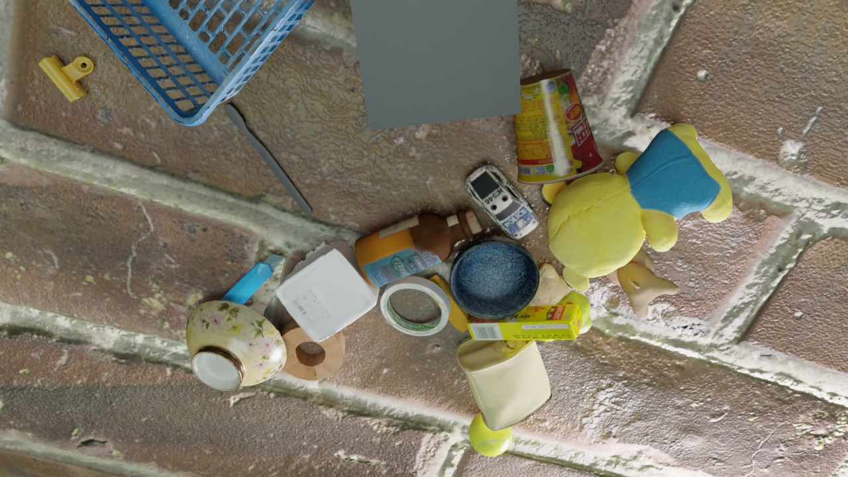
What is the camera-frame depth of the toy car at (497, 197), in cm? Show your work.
Edges: (472, 171), (530, 232)
Actual size across the line of sight ≈ 10.5 cm
Size in the image = sqrt((530 - 472)^2 + (232 - 171)^2) = 84 px
Focal length ≈ 610 px
Distance = focal length * actual size / size in the image = 610 * 10.5 / 84 = 76.2 cm
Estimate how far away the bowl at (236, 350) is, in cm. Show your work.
Edges: (187, 346), (286, 347)
Actual size across the line of sight ≈ 13.3 cm
Size in the image = sqrt((286 - 187)^2 + (347 - 346)^2) = 99 px
Distance = focal length * actual size / size in the image = 610 * 13.3 / 99 = 81.9 cm
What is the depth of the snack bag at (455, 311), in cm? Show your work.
Edges: (431, 276), (466, 331)
Actual size across the line of sight ≈ 9.0 cm
Size in the image = sqrt((466 - 431)^2 + (331 - 276)^2) = 65 px
Distance = focal length * actual size / size in the image = 610 * 9.0 / 65 = 84.5 cm
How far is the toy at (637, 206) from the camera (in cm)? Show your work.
Edges: (551, 252), (720, 171)
Actual size across the line of sight ≈ 22.0 cm
Size in the image = sqrt((720 - 551)^2 + (252 - 171)^2) = 187 px
Distance = focal length * actual size / size in the image = 610 * 22.0 / 187 = 71.8 cm
